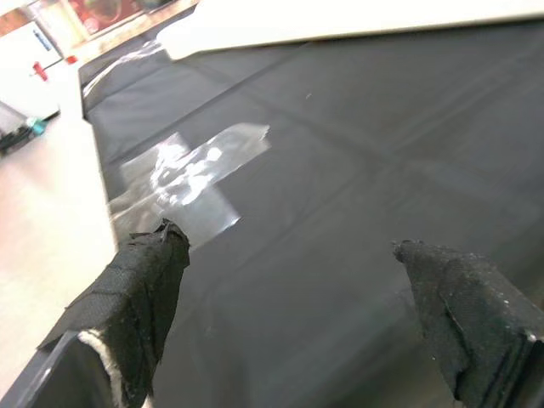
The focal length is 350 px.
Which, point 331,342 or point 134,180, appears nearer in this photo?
point 331,342

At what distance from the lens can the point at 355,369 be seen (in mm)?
132

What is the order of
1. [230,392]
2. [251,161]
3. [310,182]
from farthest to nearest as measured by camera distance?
[251,161]
[310,182]
[230,392]

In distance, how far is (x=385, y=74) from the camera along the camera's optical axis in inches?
10.45

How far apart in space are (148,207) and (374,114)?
0.576ft

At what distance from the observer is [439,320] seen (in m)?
0.082

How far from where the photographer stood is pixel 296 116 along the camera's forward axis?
0.889 feet

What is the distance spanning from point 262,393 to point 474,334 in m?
0.094

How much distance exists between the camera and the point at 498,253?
0.473 ft

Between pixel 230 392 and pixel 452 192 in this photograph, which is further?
pixel 452 192

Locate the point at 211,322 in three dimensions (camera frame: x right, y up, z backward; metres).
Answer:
(-0.030, -0.056, -0.165)

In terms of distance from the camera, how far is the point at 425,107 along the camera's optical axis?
0.222 meters

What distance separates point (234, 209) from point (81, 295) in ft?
0.504

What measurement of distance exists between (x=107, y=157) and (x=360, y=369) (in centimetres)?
32.1

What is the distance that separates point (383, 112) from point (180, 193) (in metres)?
0.154

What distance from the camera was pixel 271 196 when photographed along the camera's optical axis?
0.704ft

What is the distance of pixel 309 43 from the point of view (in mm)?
359

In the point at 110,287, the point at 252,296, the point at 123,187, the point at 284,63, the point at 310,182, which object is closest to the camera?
the point at 110,287

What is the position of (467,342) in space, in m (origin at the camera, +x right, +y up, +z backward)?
(0.040, -0.029, -0.071)

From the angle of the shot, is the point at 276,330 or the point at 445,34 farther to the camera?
the point at 445,34

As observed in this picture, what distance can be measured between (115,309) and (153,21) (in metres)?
1.043

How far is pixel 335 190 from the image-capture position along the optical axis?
19.8 cm

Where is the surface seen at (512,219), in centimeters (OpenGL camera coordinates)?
(10.5, -0.6, -15.2)
